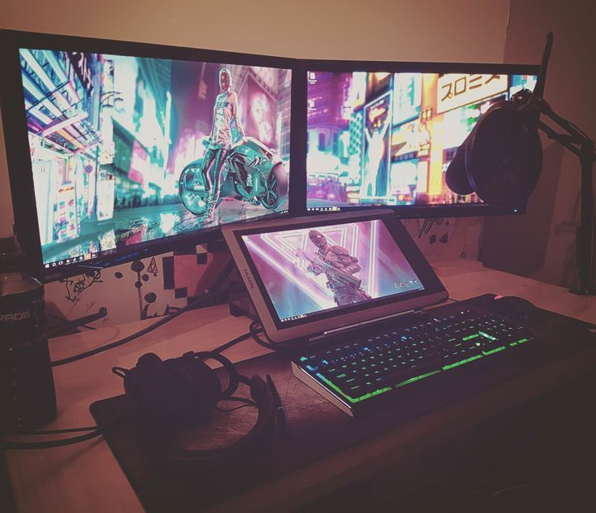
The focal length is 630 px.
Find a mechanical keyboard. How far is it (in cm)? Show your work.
Pixel: (410, 353)
Opposite edges: (298, 376), (529, 329)
Span in the image = √((529 - 298)² + (376 - 329)²) = 236 px
Actual span ≈ 37.8 cm
Distance = focal length · actual span / span in the image = 630 · 37.8 / 236 = 100.9 cm
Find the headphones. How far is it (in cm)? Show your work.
Pixel: (190, 407)
Opposite edges: (112, 371), (272, 429)
Span in the image = √((272 - 112)² + (429 - 371)²) = 170 px
Actual span ≈ 23.3 cm
Distance = focal length · actual span / span in the image = 630 · 23.3 / 170 = 86.3 cm
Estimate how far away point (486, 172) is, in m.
1.152
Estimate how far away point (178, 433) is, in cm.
86.5
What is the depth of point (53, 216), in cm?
93.2
